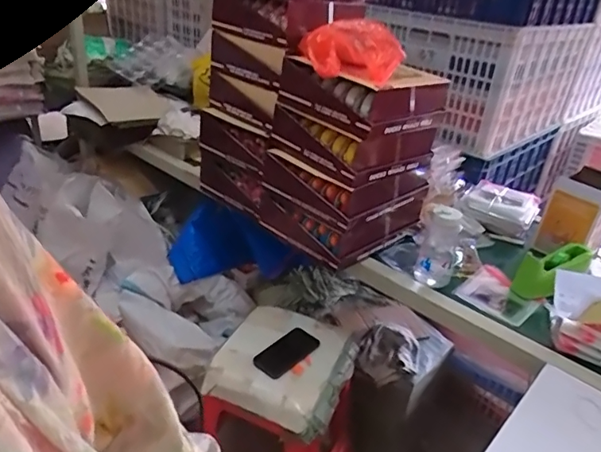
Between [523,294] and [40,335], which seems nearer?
[40,335]

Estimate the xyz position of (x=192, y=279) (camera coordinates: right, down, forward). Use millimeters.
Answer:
(-350, 175, 1630)

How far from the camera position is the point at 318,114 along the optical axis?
114.7cm

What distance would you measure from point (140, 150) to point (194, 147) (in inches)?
11.52

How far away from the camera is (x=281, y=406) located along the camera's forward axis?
3.648ft

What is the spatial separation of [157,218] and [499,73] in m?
1.359

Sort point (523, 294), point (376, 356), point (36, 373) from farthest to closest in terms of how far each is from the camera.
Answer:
point (376, 356)
point (523, 294)
point (36, 373)

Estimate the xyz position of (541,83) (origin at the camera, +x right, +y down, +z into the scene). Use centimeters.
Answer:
(100.3, -59.3, 208.4)

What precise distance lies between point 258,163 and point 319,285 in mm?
548

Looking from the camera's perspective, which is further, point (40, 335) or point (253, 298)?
point (253, 298)

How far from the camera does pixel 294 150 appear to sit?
1.213m

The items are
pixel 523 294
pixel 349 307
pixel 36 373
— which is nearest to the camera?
pixel 36 373

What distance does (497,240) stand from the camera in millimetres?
1439

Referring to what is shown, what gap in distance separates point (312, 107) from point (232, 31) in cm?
36.6

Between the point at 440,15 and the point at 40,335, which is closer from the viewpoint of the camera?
the point at 40,335

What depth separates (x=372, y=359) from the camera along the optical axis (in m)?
1.464

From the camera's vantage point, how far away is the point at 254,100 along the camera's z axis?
1.294m

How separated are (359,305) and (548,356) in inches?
27.76

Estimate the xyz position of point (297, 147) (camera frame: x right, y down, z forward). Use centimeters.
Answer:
(-0.7, -18.8, 120.5)

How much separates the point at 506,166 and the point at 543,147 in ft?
1.681

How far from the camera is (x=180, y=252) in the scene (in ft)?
5.556

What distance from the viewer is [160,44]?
2.187 meters

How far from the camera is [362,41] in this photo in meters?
1.075
